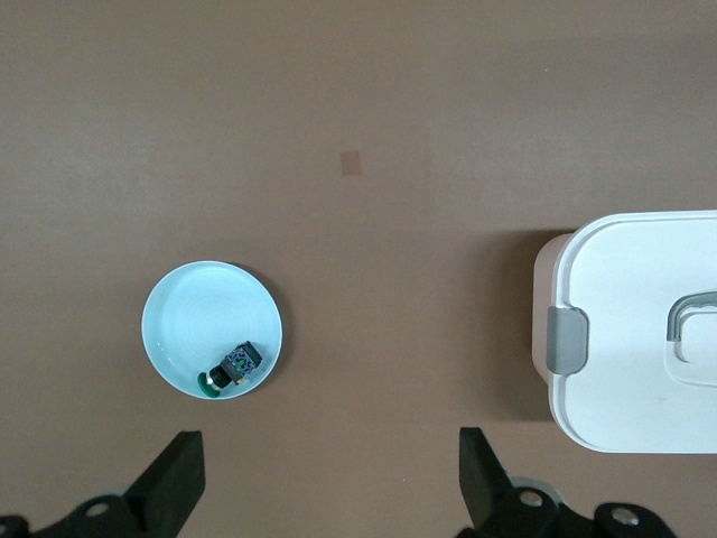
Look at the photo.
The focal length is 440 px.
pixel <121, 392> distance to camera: 23.5 inches.
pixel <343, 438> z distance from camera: 23.3 inches.
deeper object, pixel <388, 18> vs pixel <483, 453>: Pixel <388, 18>.
